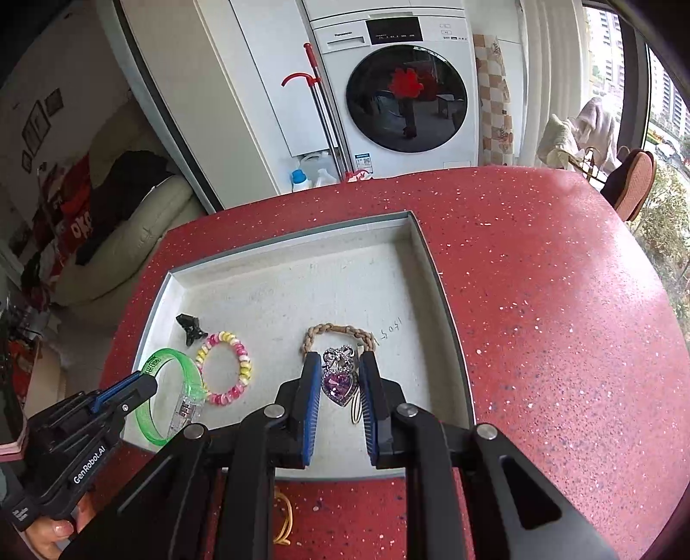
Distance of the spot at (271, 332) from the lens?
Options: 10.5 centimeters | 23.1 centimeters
23.1 centimeters
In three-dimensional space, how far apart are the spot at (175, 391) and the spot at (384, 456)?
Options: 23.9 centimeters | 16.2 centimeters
23.9 centimeters
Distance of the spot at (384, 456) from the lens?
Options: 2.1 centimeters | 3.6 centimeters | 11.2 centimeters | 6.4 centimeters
6.4 centimeters
